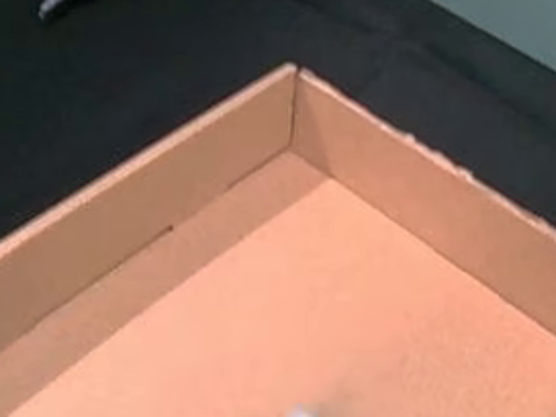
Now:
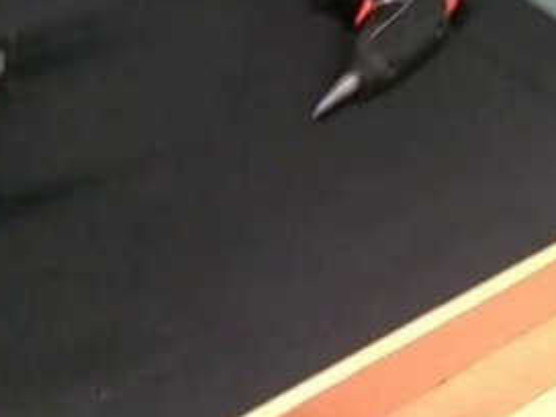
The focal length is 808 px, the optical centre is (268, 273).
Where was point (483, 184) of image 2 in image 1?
[205, 61]
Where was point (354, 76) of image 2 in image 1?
out of view
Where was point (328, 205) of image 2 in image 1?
[60, 96]
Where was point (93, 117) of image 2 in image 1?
out of view
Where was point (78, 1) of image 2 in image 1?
out of view
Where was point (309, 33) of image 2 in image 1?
out of view
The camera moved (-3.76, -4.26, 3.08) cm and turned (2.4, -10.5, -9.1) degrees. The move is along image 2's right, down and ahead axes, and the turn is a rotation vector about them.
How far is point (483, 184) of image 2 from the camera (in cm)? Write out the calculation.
Match in image 1: (205, 61)
Lens distortion: small
Corrected for the turn = (205, 61) rotated by (-2.4, 10.5, 9.1) degrees = (384, 100)
Shift in x = 384 − 483 = -99 px
Pixels from centre = 384 − 268 = 116 px
Depth = (focal length × move right − pixels from centre × move ahead) ÷ shift = (808 × (-3.76) − 116 × 3.08) ÷ (-99) = (-3038.08 − 357.28) ÷ (-99) = -3395.36 ÷ (-99) = 34.3 cm
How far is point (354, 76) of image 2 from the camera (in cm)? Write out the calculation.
Match in image 1: out of view, so can't triangulate
Depth by eye ≈ 36.5 cm
